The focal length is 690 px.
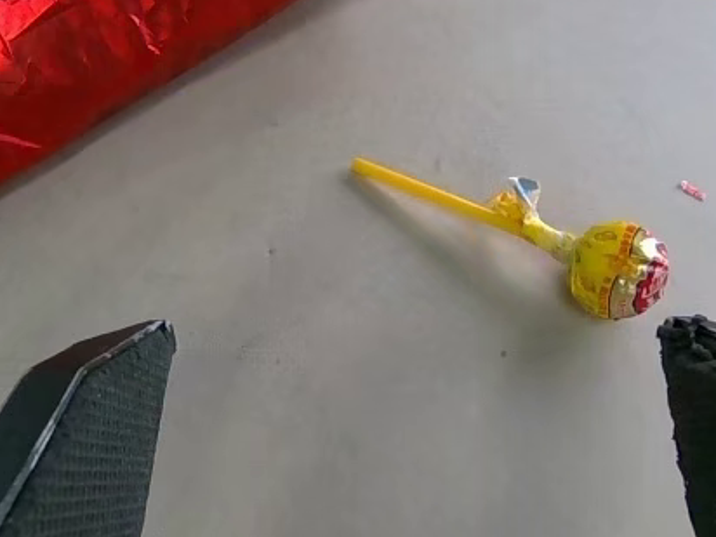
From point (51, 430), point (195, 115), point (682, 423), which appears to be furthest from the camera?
point (195, 115)

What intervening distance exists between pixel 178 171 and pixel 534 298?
0.318 ft

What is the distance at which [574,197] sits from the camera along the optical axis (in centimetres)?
19.0

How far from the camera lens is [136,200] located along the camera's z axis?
171 millimetres

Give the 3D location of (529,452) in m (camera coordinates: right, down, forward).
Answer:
(0.037, 0.040, 0.147)

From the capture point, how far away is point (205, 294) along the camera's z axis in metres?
0.159

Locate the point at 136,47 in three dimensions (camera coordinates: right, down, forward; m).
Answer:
(-0.055, -0.055, 0.172)

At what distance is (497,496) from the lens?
0.459ft

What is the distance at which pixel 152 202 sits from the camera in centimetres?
17.1

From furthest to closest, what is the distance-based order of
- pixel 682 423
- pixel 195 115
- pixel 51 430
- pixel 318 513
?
pixel 195 115 → pixel 318 513 → pixel 682 423 → pixel 51 430

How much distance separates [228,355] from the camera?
0.151 meters

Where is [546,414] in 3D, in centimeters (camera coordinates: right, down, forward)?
(4.2, 3.3, 15.3)

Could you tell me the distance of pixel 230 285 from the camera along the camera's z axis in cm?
16.2

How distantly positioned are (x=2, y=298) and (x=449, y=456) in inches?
4.07

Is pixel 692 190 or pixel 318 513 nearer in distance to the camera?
pixel 318 513

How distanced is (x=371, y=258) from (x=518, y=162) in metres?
0.056

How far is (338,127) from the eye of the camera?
0.642 feet

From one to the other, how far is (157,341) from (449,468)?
0.244 ft

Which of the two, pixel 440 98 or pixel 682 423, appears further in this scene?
pixel 440 98

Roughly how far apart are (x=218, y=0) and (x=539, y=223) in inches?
3.99

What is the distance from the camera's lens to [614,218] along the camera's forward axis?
0.188 m

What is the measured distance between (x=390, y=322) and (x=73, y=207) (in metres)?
0.082

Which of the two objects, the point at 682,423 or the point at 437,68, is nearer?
the point at 682,423
